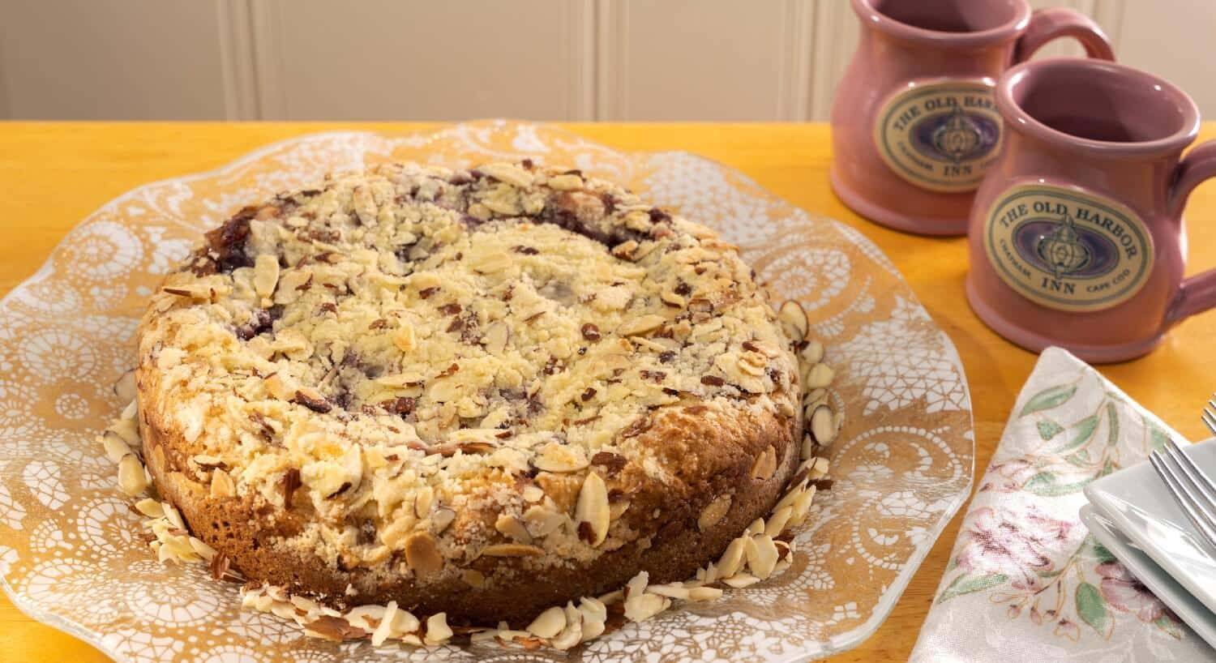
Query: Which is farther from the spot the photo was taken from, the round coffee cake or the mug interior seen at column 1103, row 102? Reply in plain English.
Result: Looks like the mug interior.
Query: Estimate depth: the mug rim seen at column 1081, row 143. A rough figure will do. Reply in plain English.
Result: Maybe 0.74 meters.
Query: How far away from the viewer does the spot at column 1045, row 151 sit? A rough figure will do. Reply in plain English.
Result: Around 0.75 meters.
